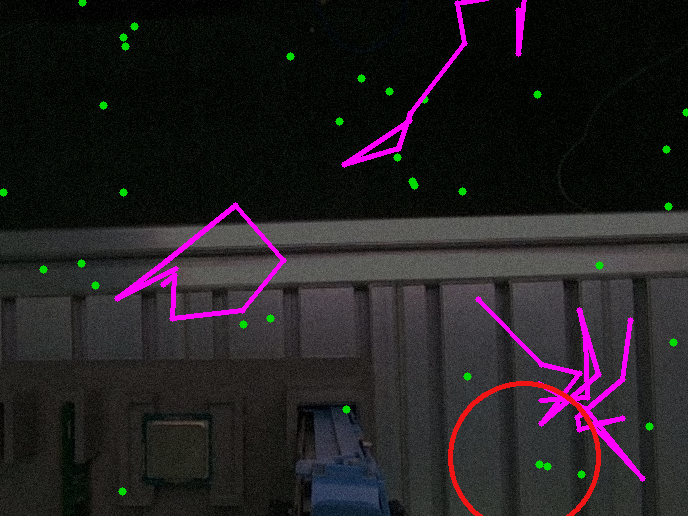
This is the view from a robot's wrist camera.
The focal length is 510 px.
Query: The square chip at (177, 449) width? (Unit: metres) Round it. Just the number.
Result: 0.04
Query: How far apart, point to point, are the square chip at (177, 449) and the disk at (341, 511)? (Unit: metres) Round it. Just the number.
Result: 0.16
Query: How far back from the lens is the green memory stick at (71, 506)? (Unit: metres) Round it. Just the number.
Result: 0.25
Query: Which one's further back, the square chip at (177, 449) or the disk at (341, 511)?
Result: square chip
